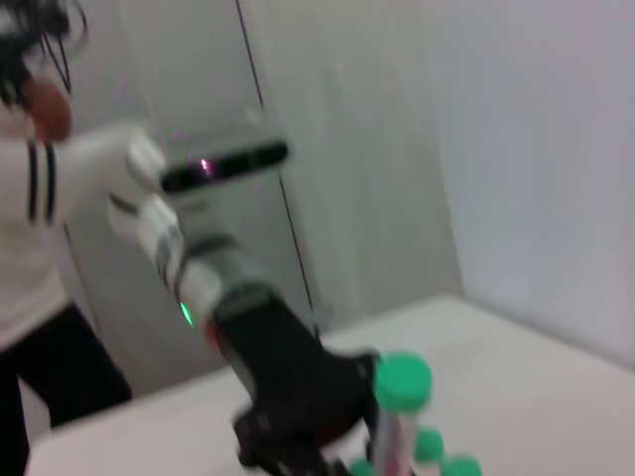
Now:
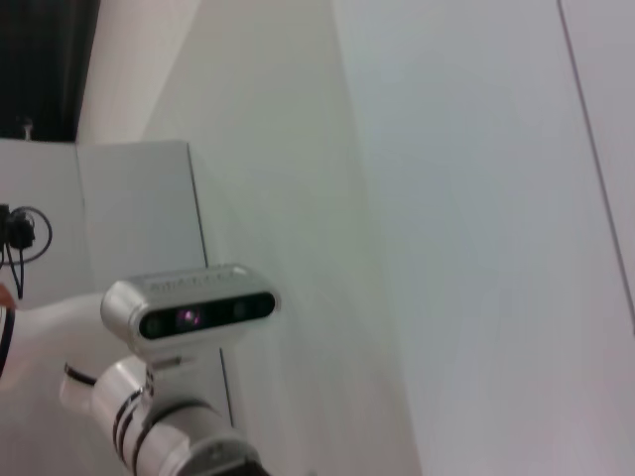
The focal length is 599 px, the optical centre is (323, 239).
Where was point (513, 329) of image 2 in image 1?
[557, 126]
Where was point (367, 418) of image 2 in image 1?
[410, 199]
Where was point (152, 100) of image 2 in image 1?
out of view
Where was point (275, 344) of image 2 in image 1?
[320, 125]
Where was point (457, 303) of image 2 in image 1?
[502, 97]
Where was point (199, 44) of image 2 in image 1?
out of view
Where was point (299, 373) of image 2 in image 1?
[345, 154]
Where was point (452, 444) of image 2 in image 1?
[487, 231]
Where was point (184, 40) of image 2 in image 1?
out of view
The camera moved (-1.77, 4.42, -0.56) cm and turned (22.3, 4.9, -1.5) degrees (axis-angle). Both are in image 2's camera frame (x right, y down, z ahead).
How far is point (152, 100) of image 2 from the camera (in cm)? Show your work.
In image 1: out of view, so can't triangulate
Estimated depth: about 230.2 cm
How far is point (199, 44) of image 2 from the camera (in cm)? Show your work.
In image 1: out of view, so can't triangulate
Estimated depth: about 178.1 cm
